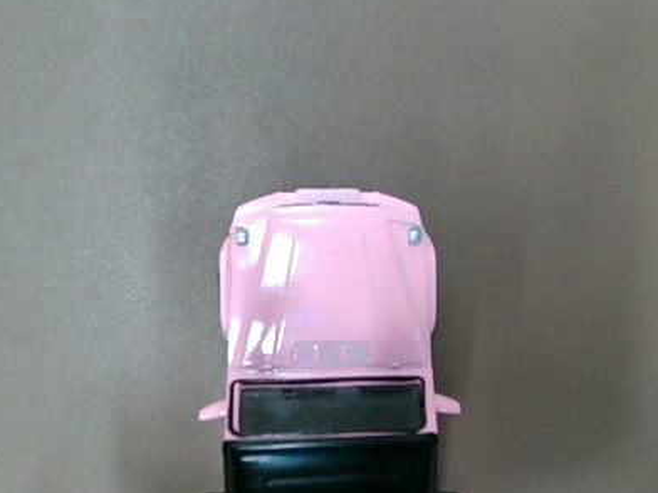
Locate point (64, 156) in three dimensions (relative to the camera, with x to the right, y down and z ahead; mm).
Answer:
(-68, -23, 174)

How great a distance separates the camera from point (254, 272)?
0.490ft

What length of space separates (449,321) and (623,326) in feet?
0.167

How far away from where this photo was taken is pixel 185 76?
174mm

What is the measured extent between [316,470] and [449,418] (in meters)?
0.060

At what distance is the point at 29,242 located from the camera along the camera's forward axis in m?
0.174

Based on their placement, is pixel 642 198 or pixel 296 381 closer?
pixel 296 381

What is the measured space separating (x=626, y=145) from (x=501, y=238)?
1.75 inches

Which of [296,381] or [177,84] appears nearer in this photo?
[296,381]

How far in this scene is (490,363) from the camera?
0.178 metres

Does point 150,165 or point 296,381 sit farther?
point 150,165

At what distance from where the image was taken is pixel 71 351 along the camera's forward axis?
0.175 meters

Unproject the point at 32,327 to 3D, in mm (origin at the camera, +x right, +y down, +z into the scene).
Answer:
(-77, 22, 174)

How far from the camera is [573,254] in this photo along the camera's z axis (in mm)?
178

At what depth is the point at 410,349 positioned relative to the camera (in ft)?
0.478

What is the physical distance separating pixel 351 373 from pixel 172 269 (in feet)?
0.199

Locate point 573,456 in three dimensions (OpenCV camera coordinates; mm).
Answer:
(70, 61, 179)

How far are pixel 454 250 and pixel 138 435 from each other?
99mm

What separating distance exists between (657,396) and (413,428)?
0.296 ft

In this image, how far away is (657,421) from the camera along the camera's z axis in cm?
18.0

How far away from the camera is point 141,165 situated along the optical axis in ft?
0.572
